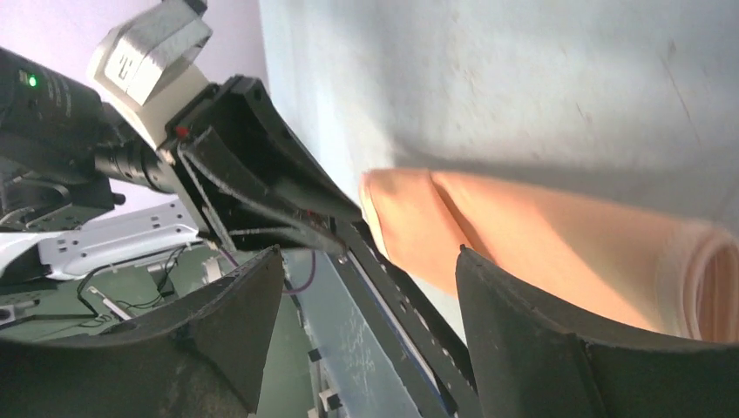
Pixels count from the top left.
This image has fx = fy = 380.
Estimate the distance between the camera and the point at (1, 284). I need it in inches.
Answer: 16.8in
What's the camera-distance offset of the point at (356, 90) beyond the point at (616, 42)? I need it in inches.
Answer: 8.5in
what depth is the point at (579, 155) at
I need it in inches.
Answer: 6.5in
Does the point at (210, 225) or the point at (26, 245) sit farther from the camera?
Answer: the point at (26, 245)
